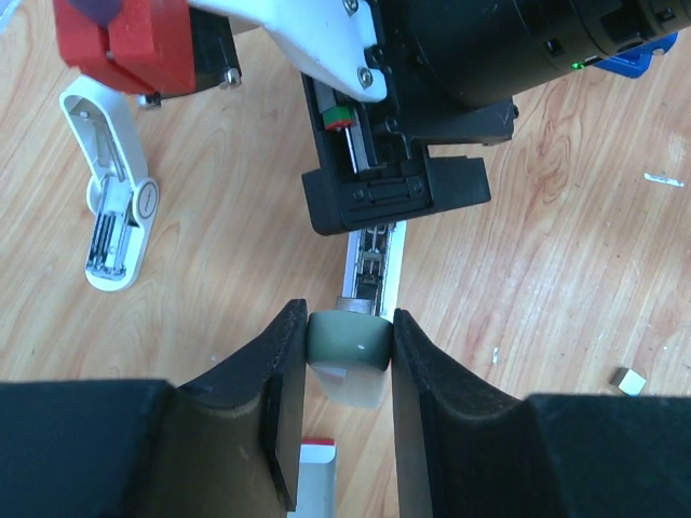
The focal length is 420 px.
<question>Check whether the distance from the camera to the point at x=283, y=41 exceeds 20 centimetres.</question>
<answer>No</answer>
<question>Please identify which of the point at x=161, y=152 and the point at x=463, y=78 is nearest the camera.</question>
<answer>The point at x=463, y=78</answer>
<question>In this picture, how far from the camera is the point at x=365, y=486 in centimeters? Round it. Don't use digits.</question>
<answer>Six centimetres</answer>
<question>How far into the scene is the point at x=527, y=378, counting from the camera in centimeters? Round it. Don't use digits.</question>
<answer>Twenty-five centimetres</answer>
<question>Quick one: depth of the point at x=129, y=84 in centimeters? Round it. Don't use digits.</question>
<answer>Nine centimetres</answer>
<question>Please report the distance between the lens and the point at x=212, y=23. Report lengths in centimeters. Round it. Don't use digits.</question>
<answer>Nine centimetres</answer>
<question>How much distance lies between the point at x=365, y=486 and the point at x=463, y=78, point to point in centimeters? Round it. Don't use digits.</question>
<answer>Eleven centimetres</answer>
